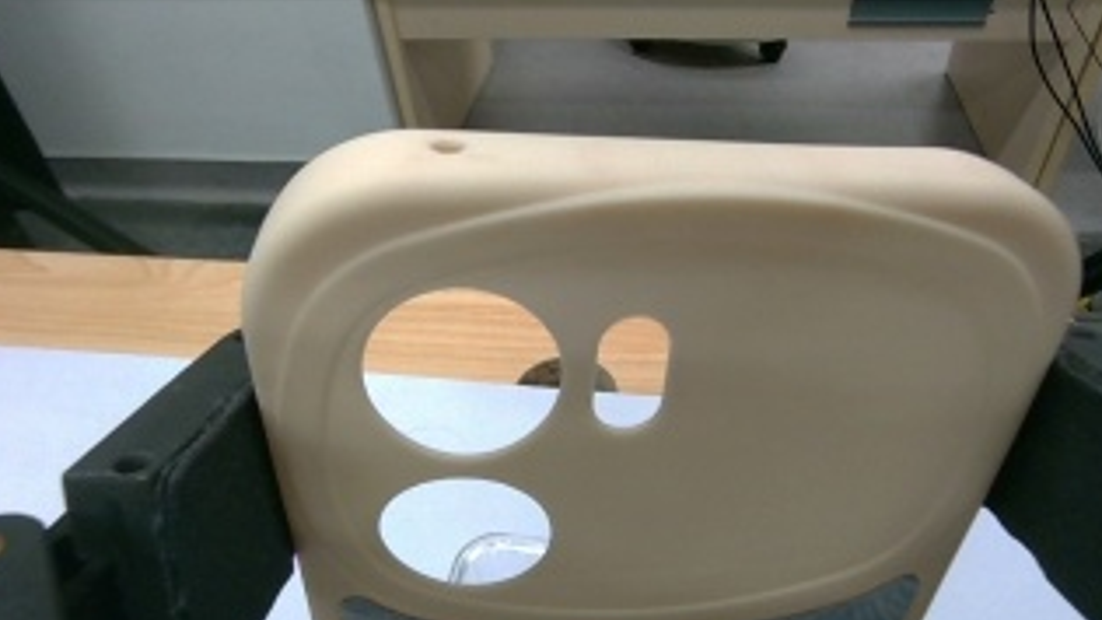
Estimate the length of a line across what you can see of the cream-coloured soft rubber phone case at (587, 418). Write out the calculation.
Actual size: about 7.4 cm
Edges: (268, 423), (1020, 413)
Size in the image = sqrt((1020 - 268)^2 + (423 - 413)^2) = 752 px
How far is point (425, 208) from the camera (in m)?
0.061
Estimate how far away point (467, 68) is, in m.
1.772
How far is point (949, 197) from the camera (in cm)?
6.6
